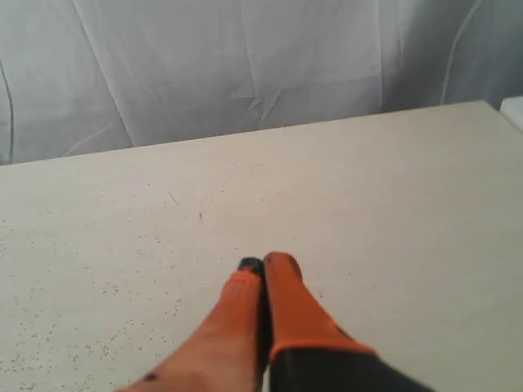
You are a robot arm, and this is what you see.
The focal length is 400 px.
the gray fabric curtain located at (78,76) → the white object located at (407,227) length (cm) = 57.0
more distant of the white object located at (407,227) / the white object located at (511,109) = white object located at (511,109)
